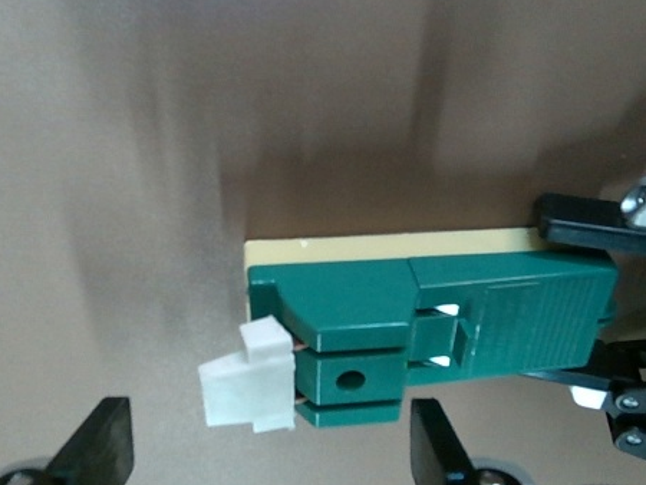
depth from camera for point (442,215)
About 18.9 centimetres.
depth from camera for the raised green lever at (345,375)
About 16.4 centimetres.
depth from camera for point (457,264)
About 17.3 centimetres.
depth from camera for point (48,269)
About 17.9 centimetres.
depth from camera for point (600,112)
About 17.7 centimetres.
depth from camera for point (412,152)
About 17.5 centimetres.
